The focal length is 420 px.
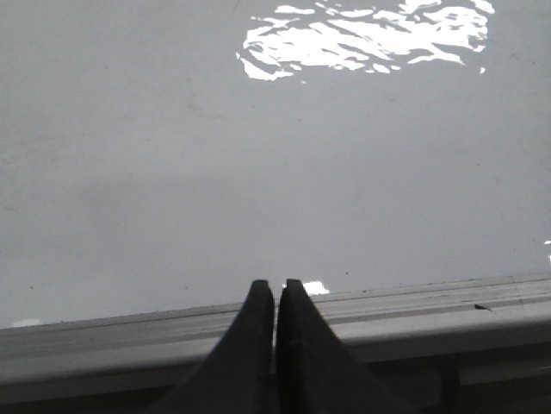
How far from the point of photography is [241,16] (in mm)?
186

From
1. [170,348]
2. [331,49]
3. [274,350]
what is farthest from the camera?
[331,49]

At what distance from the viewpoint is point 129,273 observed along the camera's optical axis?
0.166m

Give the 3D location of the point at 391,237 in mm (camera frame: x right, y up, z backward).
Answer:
(47, -19, -172)

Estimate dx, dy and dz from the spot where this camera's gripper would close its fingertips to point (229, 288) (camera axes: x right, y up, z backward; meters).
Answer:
(-0.018, -0.006, -0.050)

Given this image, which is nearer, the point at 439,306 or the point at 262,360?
the point at 262,360

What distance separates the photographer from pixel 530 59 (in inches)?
7.47

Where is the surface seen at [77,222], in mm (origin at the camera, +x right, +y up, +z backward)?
(-78, -13, -169)

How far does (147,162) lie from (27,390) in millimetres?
93

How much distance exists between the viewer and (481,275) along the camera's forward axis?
17.0 cm

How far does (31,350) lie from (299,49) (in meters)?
0.160

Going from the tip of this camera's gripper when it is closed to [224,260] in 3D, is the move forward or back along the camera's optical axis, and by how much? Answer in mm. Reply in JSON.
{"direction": "forward", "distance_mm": 51}

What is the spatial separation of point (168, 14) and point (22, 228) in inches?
4.17

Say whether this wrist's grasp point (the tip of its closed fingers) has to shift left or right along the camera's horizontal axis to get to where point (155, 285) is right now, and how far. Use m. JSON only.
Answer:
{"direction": "left", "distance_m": 0.046}

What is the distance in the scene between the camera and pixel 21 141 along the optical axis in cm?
17.3

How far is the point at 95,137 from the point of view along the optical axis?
174 millimetres

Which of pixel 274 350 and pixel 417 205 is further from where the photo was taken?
pixel 417 205

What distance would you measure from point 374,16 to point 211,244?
0.126 m

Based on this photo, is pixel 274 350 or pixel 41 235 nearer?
pixel 274 350

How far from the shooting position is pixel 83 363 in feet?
0.517

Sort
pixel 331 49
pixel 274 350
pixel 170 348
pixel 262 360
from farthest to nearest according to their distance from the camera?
pixel 331 49 → pixel 170 348 → pixel 274 350 → pixel 262 360

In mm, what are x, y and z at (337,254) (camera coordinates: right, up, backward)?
(24, -26, -170)

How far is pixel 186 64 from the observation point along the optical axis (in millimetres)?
181

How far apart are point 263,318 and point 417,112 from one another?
0.130 meters

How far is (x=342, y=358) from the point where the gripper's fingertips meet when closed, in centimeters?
4.1

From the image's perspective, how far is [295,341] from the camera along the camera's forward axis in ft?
0.270

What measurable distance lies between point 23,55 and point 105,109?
0.041 metres
